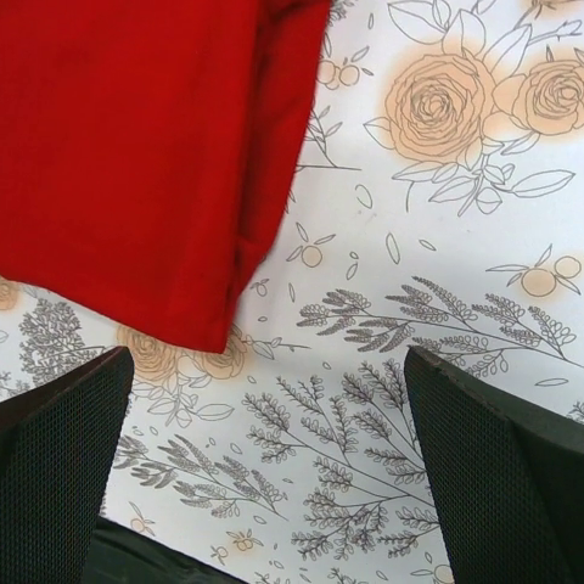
> What's the remaining forward stroke to the table cloth at 472,219? Reply in plain English.
6.0 centimeters.
> From the tips of the fingers, how far forward along the approach axis is the red cloth at 102,158? Reply in plain English.
The red cloth at 102,158 is 11.6 centimeters ahead.
> What lateral offset do the fingertips have to make up to be aligned with the red cloth at 102,158? Reply in plain English.
8.0 centimeters left, roughly.
